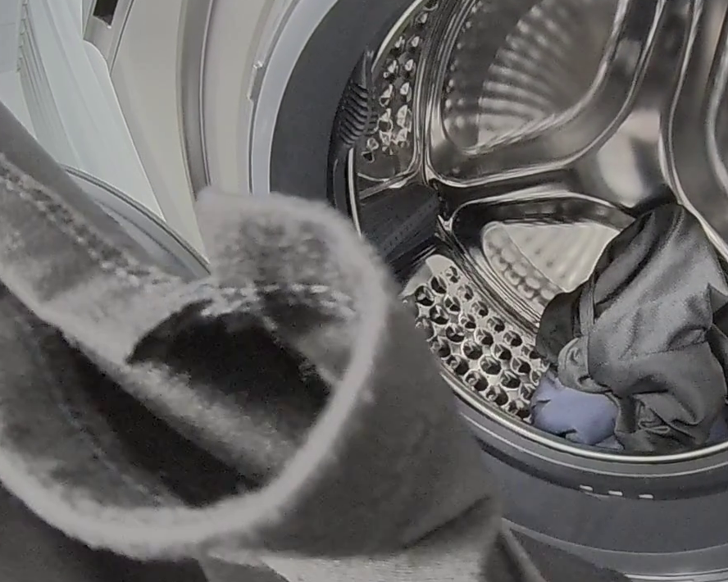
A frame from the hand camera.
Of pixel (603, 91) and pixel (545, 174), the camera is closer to pixel (603, 91).
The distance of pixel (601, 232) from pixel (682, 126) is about 5in.
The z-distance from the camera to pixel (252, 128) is 8in.
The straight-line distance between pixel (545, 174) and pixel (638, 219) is 5in.
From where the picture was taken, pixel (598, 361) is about 10in away.
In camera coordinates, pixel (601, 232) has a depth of 15in.
